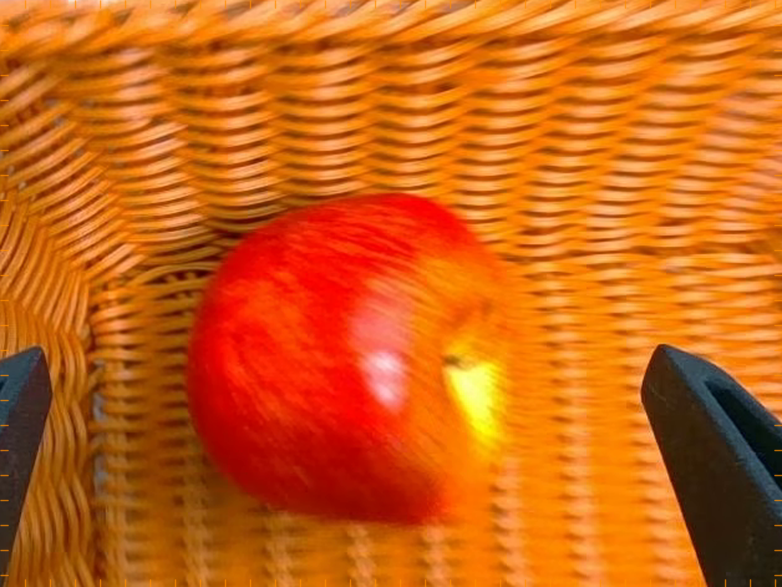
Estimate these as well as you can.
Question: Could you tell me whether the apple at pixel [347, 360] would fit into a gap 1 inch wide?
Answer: nope

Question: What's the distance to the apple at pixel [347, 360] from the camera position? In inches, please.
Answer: about 6.6 inches

